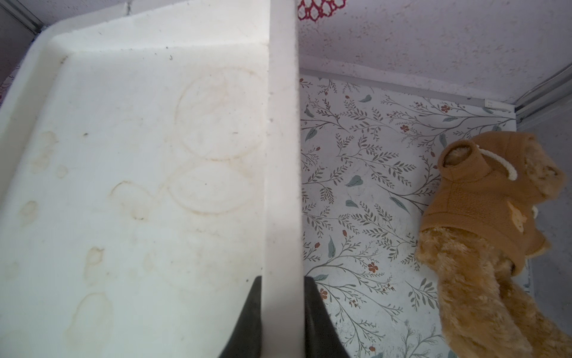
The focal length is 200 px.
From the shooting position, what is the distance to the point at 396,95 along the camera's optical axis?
406 millimetres

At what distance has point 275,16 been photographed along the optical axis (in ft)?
0.327

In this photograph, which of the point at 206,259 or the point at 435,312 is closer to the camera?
the point at 206,259

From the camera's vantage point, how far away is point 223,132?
12.2cm

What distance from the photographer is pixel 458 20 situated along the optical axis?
1.020ft

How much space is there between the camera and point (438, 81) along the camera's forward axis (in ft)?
1.347

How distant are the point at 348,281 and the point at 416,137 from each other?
0.900 ft

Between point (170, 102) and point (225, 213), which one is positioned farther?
point (170, 102)

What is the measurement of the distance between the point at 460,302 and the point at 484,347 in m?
0.035

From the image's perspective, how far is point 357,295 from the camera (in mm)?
312

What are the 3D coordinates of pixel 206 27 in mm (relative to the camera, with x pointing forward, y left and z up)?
(132, 51, 91)

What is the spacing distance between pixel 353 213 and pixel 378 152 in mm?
118

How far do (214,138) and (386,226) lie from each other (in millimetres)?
321

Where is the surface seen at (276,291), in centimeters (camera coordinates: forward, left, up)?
(7.1, 0.3, -3.9)

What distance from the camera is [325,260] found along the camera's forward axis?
0.329m

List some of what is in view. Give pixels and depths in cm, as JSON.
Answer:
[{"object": "brown teddy", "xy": [483, 217], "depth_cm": 24.4}]

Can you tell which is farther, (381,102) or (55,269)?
(381,102)

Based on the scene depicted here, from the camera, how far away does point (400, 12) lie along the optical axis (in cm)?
32.3
